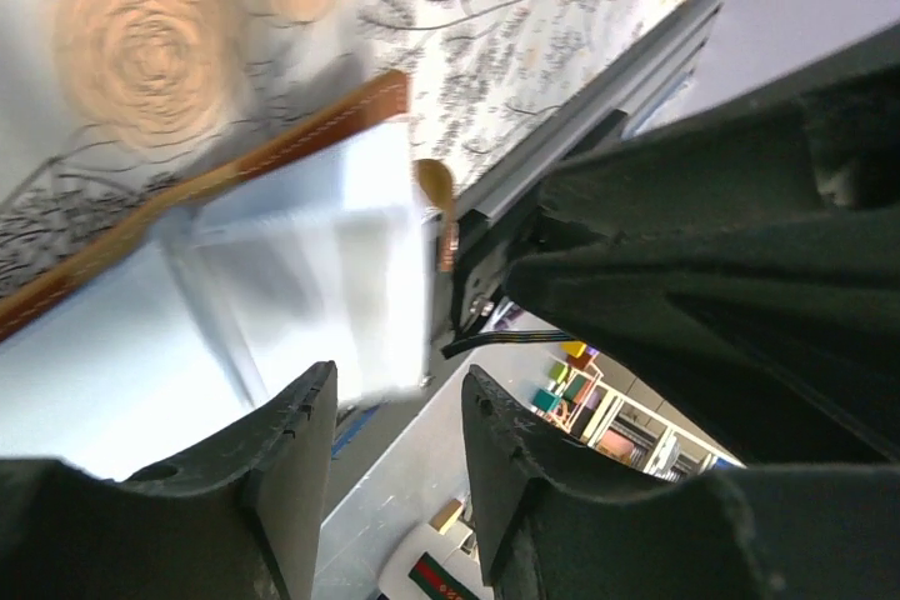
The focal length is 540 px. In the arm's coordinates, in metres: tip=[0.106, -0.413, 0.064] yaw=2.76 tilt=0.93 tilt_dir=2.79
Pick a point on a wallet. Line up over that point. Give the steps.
Wallet: at (376, 103)
Where the gripper would land: (304, 314)
Offset right in the picture ≈ 0.043 m
Offset up in the picture ≈ 0.049 m
Picture right, in the arm's axes = (cos(yaw), sin(yaw)) = (cos(2.76), sin(2.76)) = (-0.928, 0.372)
Picture up, in the arm's axes = (-sin(yaw), cos(yaw)) = (-0.372, -0.928)
Move = offset right × picture right + offset up × picture up = 0.043 × (-0.928, 0.372) + 0.049 × (-0.372, -0.928) = (-0.058, -0.029) m
New position = tip + move = (0.106, -0.413) + (-0.058, -0.029) = (0.048, -0.442) m
Distance to move = √((-0.058)² + (-0.029)²) = 0.065 m
Lined up to begin with (within 0.02 m)? 0.065 ≥ 0.02, so no
